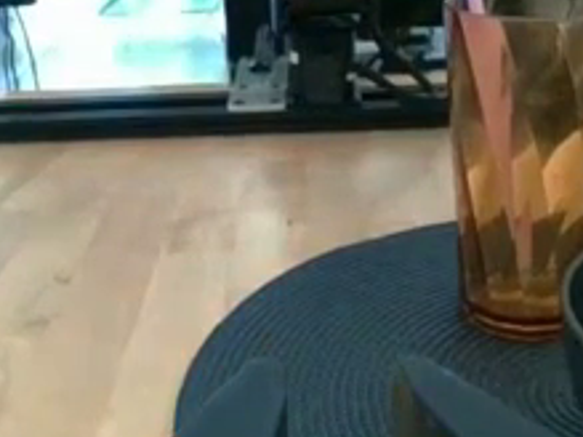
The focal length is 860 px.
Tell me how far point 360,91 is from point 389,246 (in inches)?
10.88

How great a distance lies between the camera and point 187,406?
389 millimetres

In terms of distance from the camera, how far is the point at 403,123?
29.55 inches

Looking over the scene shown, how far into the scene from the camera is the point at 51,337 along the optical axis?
0.45m

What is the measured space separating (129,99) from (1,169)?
5.89 inches

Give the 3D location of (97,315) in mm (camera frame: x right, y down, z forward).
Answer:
(-108, 54, 473)

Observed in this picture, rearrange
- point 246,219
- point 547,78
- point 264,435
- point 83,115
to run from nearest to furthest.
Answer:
point 264,435
point 547,78
point 246,219
point 83,115

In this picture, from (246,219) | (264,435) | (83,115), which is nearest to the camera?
(264,435)

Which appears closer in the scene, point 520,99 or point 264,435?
point 264,435

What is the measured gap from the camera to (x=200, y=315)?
1.541 feet

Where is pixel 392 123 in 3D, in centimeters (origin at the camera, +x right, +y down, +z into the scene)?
(8.6, -8.1, 75.1)

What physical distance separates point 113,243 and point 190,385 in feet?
0.58

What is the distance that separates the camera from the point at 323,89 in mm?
755

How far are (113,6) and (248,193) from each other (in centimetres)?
476.6

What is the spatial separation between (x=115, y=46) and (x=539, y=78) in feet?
13.61

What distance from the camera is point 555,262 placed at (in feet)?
1.38

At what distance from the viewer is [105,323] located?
0.46 m

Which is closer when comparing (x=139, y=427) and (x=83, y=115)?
(x=139, y=427)

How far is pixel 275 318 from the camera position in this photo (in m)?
0.46

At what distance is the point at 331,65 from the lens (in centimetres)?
74.8

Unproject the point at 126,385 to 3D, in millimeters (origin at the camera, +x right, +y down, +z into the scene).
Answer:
(-80, 80, 410)

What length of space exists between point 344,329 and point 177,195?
0.738 feet
